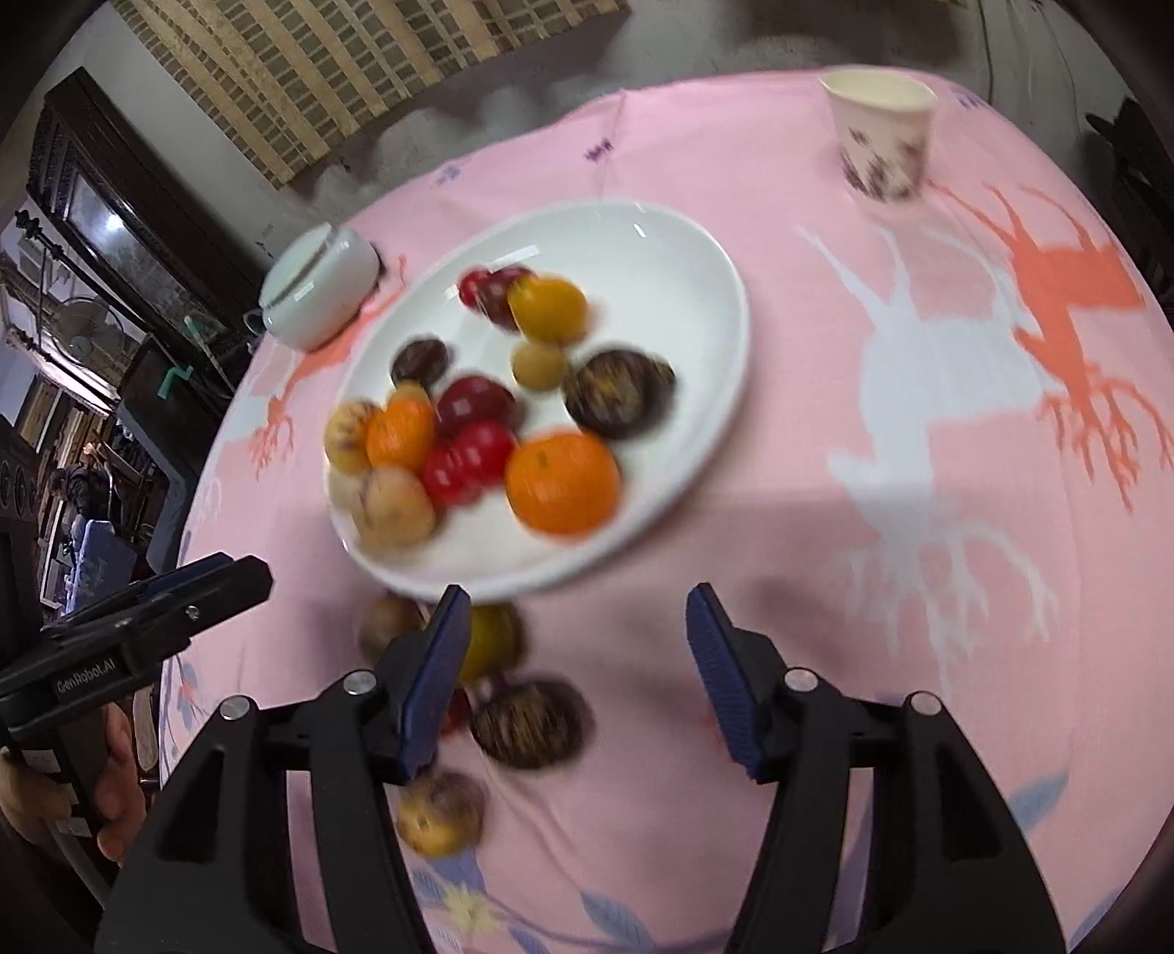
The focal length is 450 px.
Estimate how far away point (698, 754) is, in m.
0.142
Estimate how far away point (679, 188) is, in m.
0.265
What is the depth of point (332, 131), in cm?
64.9
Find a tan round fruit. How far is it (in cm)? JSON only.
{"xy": [540, 365], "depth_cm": 21.5}
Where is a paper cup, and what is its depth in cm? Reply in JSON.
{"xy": [890, 173], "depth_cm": 16.9}
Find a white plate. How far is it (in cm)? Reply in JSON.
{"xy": [662, 289], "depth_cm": 22.7}
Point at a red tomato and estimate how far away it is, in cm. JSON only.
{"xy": [483, 448], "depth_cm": 18.5}
